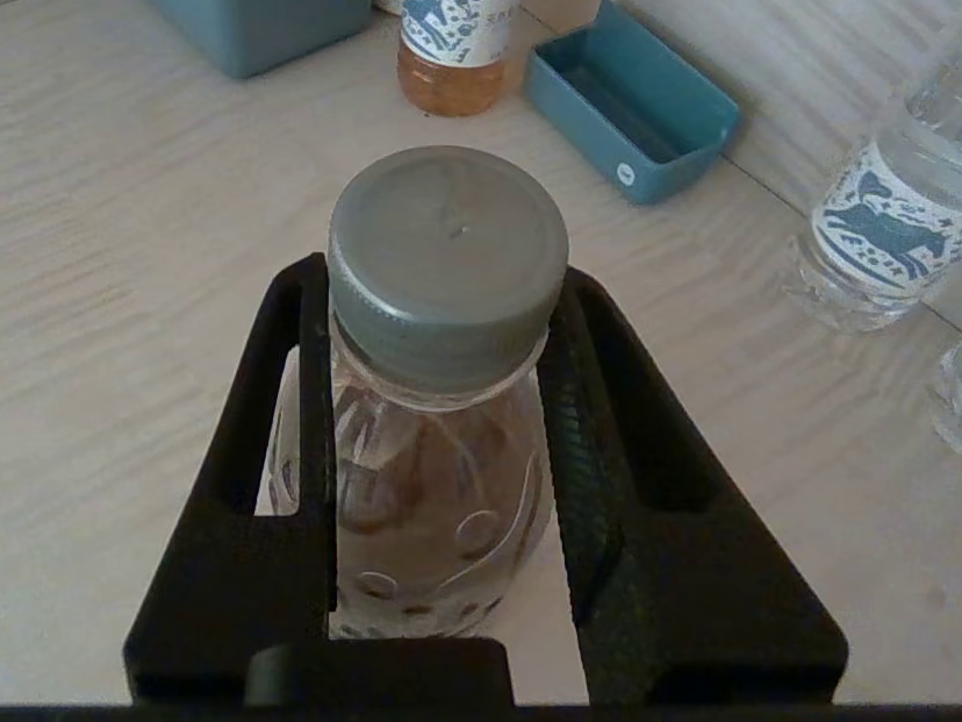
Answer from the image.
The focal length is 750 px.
Ignoring how they appear in the image, which is smaller: the grey cap seen at (450, 244) or the small blue tray seen at (645, 116)?

The grey cap

in the picture, is the grey cap seen at (450, 244) down or up relative to the small blue tray seen at (645, 116)?

Down

The small blue tray seen at (645, 116) stays put; if you carried the half-full tea bottle there, would you move it right or left across the image?

Right

in the photo, does the grey cap seen at (450, 244) have to go down or up to get to the half-full tea bottle?

Up

